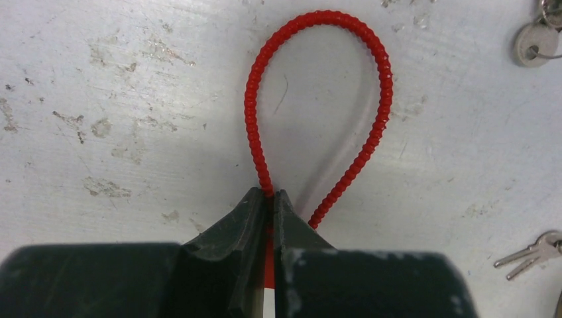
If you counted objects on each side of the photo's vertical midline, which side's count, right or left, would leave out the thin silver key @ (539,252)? Left
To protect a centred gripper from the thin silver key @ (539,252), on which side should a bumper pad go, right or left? Right
